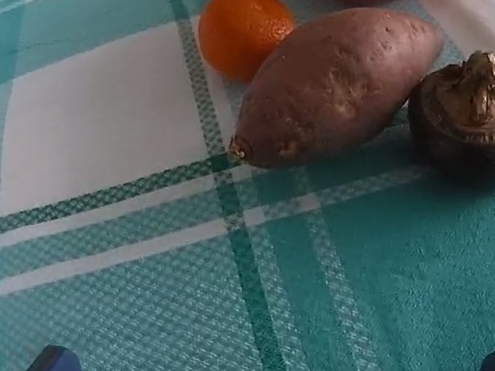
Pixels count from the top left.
Q1. Scanning the photo from its left edge to its right, does the centre come after or before the sweet potato near <343, 72>?
A1. Before.

Q2. In Hebrew reading order, which of the dark fruit near <469, 118> or the small orange near <243, 26> would be read last?
A2. The small orange.

Q3. Looking from the camera, where would a wedge on the dark fruit near <469, 118> stop it from drifting sideways into the small orange near <243, 26>, left or right?
A3. Left.

Q4. Compared with panning left, does panning the camera right carry less or more chance of the sweet potato near <343, 72> blocking the middle of the view?
A4. More.

